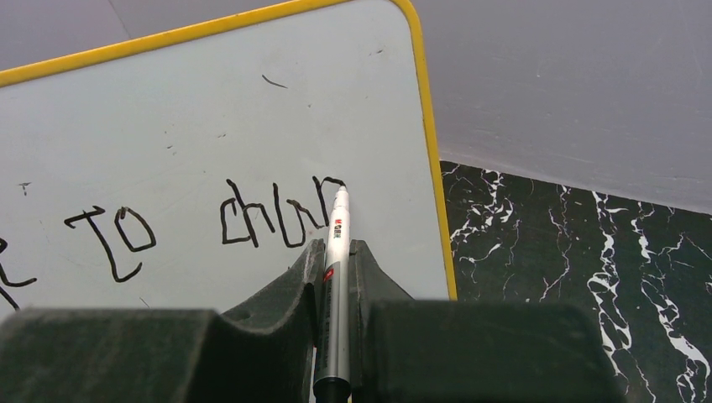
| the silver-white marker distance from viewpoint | 105 mm |
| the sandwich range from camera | not in view |
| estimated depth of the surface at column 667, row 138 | 373 mm |
